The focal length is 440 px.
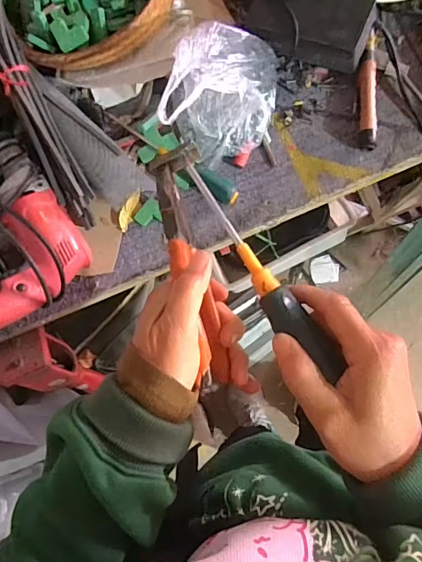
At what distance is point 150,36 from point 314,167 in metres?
0.293

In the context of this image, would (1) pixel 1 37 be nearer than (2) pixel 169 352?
No

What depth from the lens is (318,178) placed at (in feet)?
2.081

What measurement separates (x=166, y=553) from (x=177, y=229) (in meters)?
0.243

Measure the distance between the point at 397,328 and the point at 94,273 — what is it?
983mm

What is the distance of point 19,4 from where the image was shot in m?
0.635

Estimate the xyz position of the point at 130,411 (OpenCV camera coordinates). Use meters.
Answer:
(-0.048, 0.078, 0.262)

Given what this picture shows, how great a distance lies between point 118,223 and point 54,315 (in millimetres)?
167

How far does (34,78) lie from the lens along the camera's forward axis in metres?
0.604

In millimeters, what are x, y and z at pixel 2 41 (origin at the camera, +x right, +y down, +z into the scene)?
(-278, -319, 592)

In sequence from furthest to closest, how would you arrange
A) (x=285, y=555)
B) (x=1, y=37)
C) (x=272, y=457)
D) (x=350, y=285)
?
(x=350, y=285), (x=1, y=37), (x=272, y=457), (x=285, y=555)

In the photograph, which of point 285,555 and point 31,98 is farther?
point 31,98

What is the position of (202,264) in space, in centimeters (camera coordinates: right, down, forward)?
(-0.6, -1.1, 29.5)

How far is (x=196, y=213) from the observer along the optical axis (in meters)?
0.645

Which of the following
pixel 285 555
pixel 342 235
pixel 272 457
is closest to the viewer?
pixel 285 555

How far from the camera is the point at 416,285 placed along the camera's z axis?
52.32 inches

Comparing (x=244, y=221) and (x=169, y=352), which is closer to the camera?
(x=169, y=352)

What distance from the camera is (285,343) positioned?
29.0 cm

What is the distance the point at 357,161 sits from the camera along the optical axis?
63.3cm

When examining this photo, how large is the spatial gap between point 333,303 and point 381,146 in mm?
434

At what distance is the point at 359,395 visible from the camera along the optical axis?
266 millimetres

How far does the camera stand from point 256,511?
0.360 m

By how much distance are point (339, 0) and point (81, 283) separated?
1.719 ft
